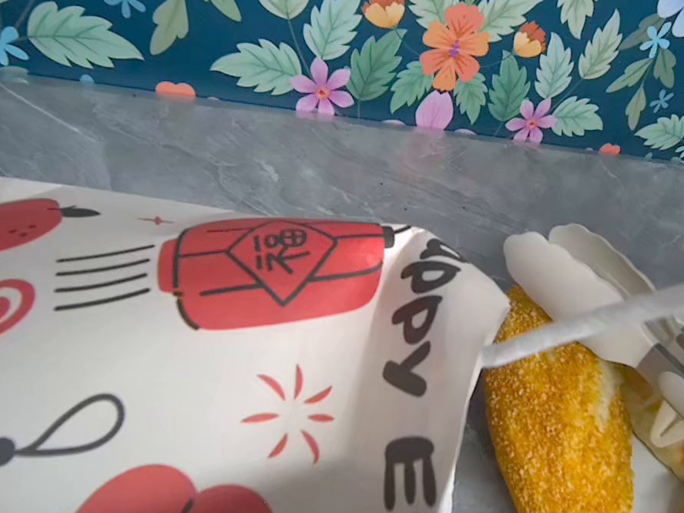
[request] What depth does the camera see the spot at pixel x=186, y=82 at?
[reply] 50.8 cm
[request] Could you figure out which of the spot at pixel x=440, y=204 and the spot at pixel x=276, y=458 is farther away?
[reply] the spot at pixel x=440, y=204
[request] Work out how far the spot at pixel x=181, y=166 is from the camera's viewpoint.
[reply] 42.3 cm
